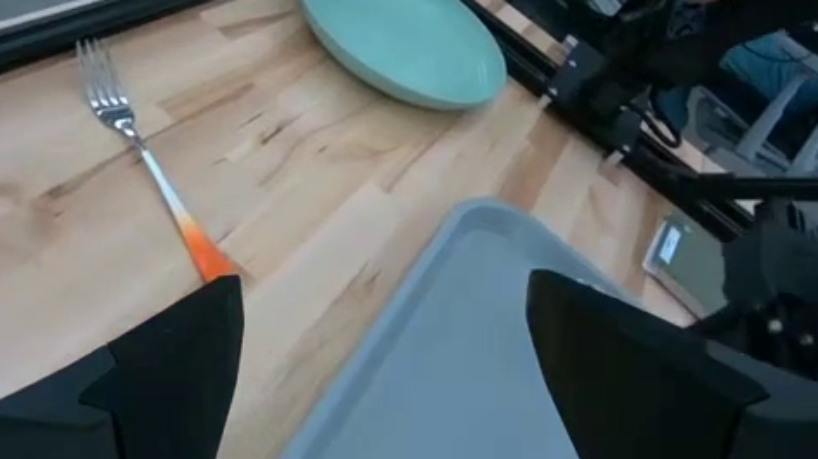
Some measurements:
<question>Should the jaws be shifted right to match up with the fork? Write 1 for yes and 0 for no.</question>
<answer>0</answer>
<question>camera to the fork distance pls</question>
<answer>roughly 404 millimetres</answer>
